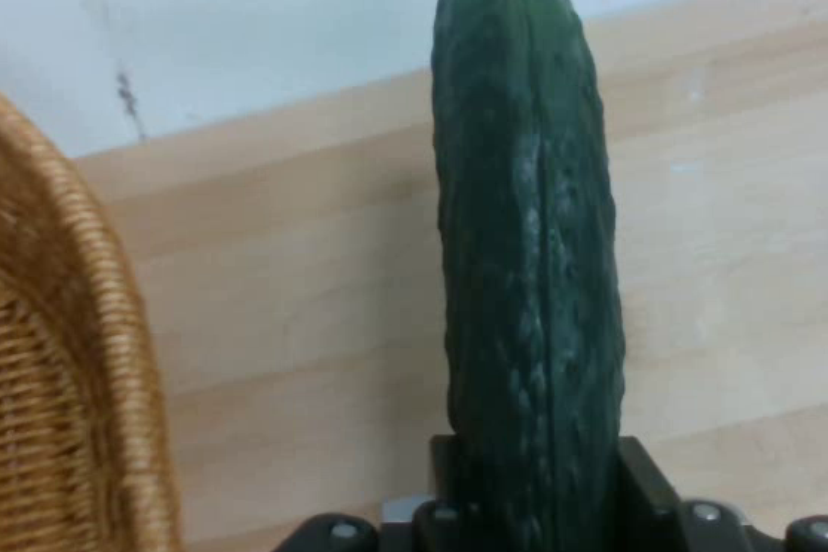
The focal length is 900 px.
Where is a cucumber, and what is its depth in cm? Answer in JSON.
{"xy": [534, 345], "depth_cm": 15.2}
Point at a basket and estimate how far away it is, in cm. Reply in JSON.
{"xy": [46, 499], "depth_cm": 28.3}
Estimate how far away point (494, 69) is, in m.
0.163
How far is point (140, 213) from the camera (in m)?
0.308
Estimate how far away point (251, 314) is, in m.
0.295
